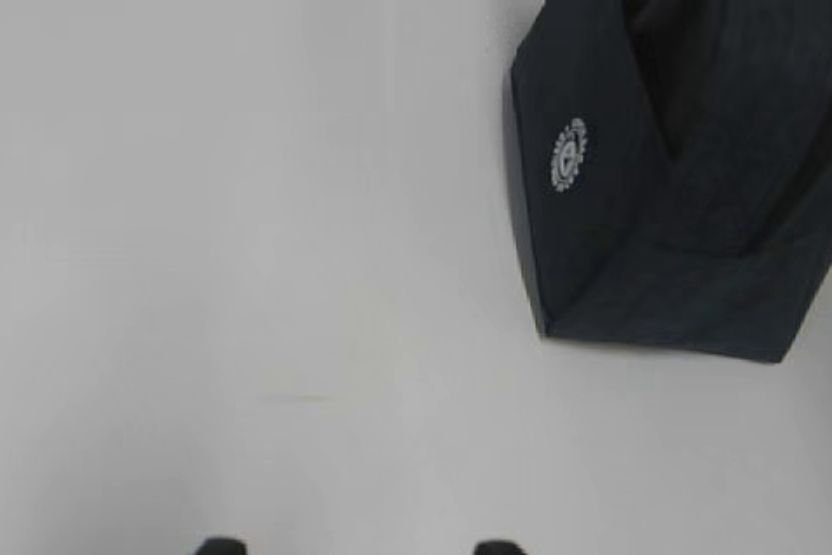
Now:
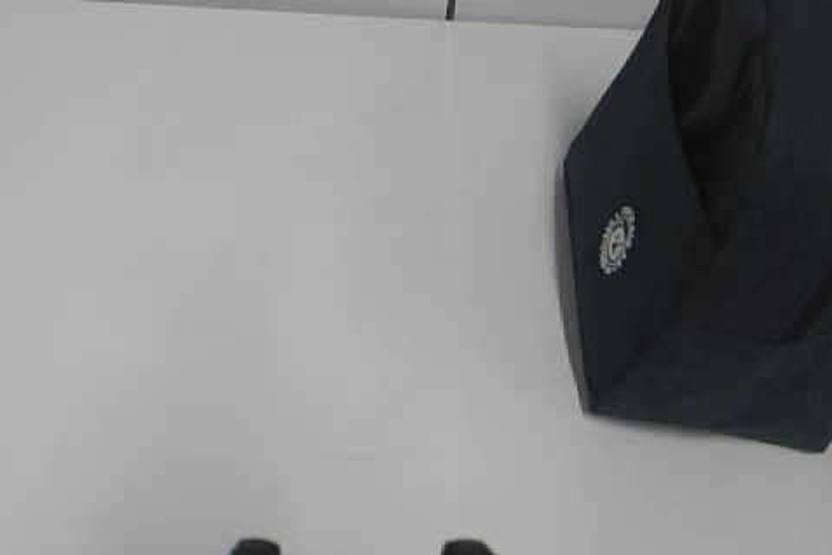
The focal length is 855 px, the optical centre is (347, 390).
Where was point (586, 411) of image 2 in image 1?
[542, 334]
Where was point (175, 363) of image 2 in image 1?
[111, 311]
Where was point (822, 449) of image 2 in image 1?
[779, 359]
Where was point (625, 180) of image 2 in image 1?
[575, 90]
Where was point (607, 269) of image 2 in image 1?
[559, 186]
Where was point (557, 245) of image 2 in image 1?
[507, 160]
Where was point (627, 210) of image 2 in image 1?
[577, 122]
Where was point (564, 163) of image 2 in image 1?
[510, 69]
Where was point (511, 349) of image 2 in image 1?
[464, 275]
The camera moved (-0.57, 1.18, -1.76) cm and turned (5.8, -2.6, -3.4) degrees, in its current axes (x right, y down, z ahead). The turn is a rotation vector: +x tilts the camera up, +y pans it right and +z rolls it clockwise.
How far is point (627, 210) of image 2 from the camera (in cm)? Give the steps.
Match in image 1: (577, 122)
Lens distortion: small
With the camera's turn undone = (577, 122) rotated by (-5.8, 2.6, 3.4) degrees = (626, 226)
Parallax in y = 226 − 210 = 16 px
Pixels from centre = 226 − 390 = -164 px
Depth = (focal length × move down − pixels from centre × move ahead) / parallax = (855 × 1.18 − (-164) × (-1.76)) / 16 = (1008.9 − 288.64) / 16 = 720.26 / 16 = 45.0 cm
